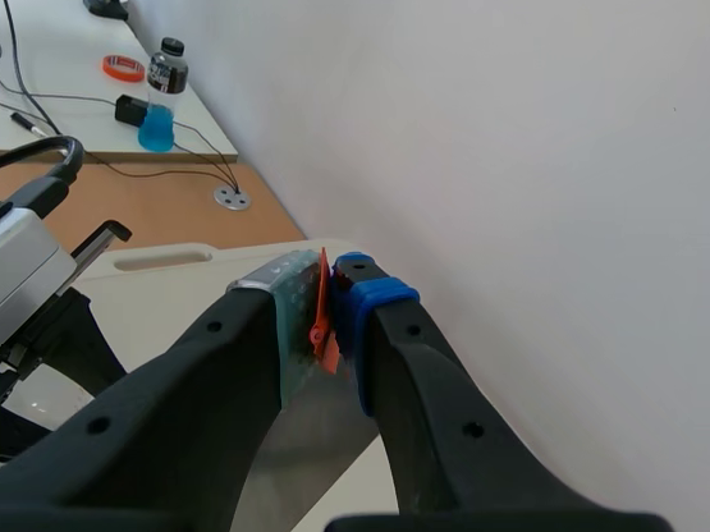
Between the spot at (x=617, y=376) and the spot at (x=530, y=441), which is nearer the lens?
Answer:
The spot at (x=617, y=376)
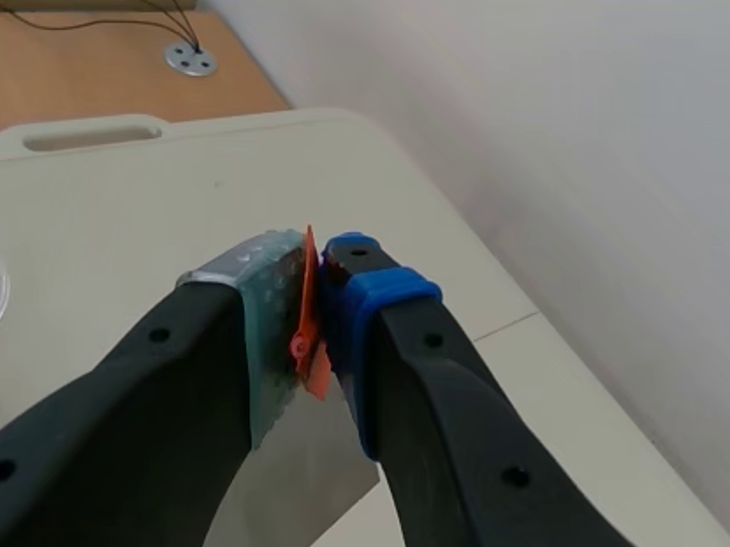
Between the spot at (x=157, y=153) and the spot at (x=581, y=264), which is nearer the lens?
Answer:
The spot at (x=157, y=153)
